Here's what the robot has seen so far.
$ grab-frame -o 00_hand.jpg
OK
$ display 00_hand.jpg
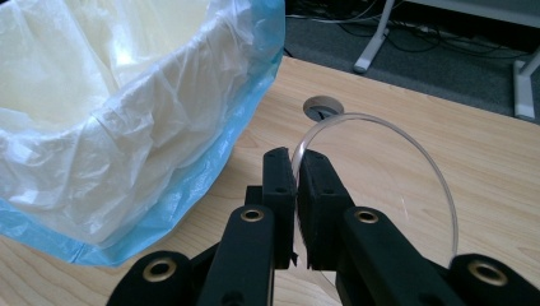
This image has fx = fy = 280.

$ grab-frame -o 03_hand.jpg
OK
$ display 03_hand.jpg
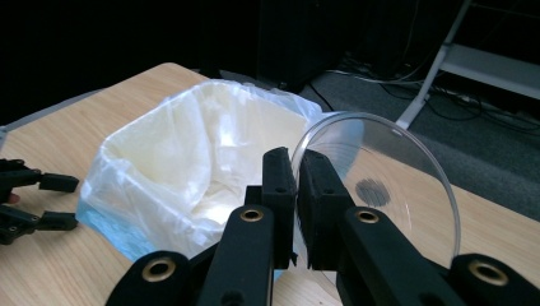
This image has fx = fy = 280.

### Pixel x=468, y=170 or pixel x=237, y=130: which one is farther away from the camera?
Farther: pixel x=468, y=170

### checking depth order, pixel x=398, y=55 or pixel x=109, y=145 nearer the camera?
pixel x=109, y=145

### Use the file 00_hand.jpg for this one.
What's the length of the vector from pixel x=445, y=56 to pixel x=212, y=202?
About 176.7cm apart.

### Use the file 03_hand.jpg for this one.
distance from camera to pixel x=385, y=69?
I'd estimate 182.9cm.

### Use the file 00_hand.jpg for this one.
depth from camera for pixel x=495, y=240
It's roughly 23.4cm from the lens.

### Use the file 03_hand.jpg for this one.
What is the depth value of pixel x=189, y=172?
Roughly 32.8cm.

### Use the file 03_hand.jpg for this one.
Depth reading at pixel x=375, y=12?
Its depth is about 175.0cm.

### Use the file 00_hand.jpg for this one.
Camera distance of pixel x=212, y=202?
Close to 25.8cm.

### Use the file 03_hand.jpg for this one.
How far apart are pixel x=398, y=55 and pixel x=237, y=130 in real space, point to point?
Roughly 175.7cm.

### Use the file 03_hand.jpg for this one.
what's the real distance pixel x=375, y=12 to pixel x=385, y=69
Roughly 36.4cm in a straight line.

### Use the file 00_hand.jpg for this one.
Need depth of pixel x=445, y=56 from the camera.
155.0cm or so.

